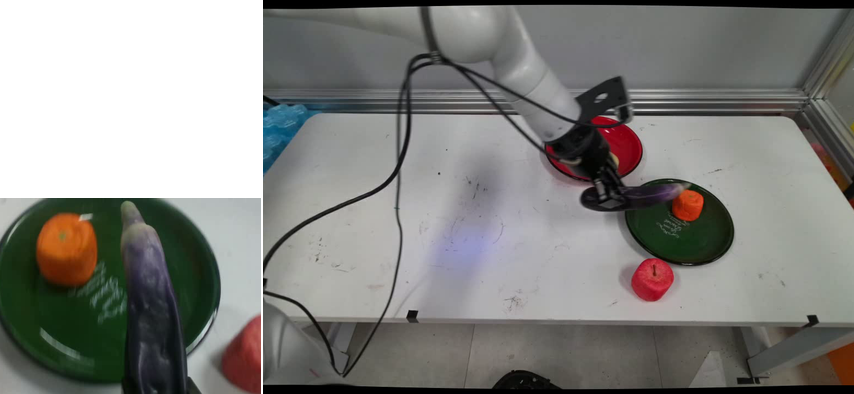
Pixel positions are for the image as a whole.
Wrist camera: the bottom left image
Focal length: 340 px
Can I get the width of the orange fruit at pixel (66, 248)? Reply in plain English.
The orange fruit at pixel (66, 248) is roughly 63 mm across.
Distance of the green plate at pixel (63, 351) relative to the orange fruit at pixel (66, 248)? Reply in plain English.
The actual distance between the orange fruit at pixel (66, 248) and the green plate at pixel (63, 351) is close to 99 mm.
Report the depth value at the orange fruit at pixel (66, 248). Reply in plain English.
From the lens, the orange fruit at pixel (66, 248) is about 325 mm away.
